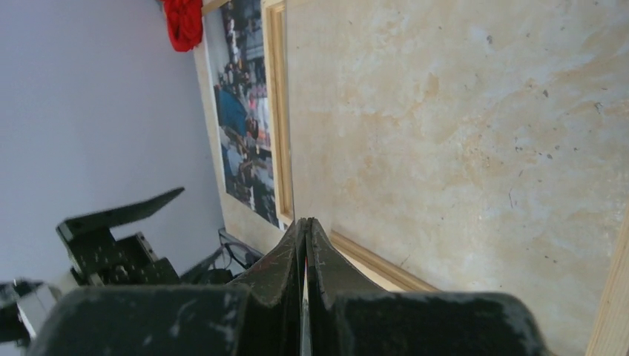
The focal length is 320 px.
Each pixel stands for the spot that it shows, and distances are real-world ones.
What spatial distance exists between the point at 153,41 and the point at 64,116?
274 millimetres

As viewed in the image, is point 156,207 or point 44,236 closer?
point 156,207

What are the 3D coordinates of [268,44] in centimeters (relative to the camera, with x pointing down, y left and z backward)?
(-19.5, 6.6, -45.7)

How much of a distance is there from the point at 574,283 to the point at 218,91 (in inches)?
26.16

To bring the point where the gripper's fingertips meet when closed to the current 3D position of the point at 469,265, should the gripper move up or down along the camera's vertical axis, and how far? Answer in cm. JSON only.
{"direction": "down", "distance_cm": 5.6}

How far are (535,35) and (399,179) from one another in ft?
0.545

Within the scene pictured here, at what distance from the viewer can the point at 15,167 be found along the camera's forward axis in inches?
26.46

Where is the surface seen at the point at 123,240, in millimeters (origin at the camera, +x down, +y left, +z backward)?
(73, 230, -383)

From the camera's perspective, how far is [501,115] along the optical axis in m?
0.239

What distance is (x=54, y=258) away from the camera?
720mm

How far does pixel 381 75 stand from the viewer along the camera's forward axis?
1.066 ft

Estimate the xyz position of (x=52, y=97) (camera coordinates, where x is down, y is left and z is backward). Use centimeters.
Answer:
(-18.2, 57.7, -69.6)

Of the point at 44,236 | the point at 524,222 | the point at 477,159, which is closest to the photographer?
the point at 524,222

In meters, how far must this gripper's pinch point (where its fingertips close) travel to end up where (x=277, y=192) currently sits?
0.379

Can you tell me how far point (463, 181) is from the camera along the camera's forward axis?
0.901 ft

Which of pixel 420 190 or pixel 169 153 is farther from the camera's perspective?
pixel 169 153

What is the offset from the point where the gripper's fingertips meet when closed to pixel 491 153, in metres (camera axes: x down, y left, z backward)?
(-0.042, -0.143, -0.102)

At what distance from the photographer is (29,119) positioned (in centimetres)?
67.8

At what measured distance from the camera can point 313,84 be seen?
0.420 metres

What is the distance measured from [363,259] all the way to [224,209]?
534 mm

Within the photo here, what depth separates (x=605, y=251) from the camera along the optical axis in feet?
0.668

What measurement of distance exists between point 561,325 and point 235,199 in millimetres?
640

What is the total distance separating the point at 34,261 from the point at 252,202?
512mm

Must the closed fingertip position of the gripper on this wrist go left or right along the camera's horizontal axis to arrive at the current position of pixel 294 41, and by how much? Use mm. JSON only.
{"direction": "left", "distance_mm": 24}

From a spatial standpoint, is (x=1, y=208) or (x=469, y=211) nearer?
(x=469, y=211)

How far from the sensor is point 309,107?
0.437 metres

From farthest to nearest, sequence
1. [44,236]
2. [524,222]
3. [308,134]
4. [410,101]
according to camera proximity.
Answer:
1. [44,236]
2. [308,134]
3. [410,101]
4. [524,222]
